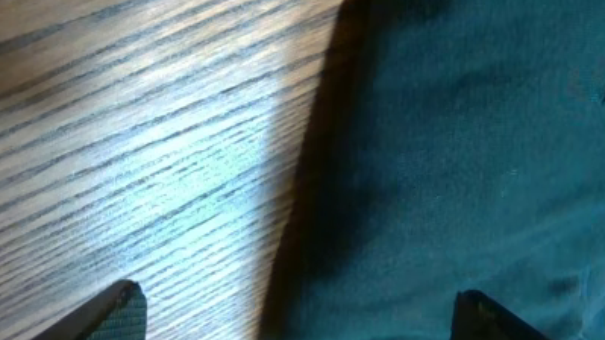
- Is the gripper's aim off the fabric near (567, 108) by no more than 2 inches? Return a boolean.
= false
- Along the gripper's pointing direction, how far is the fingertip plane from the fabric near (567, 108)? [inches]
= 2.6
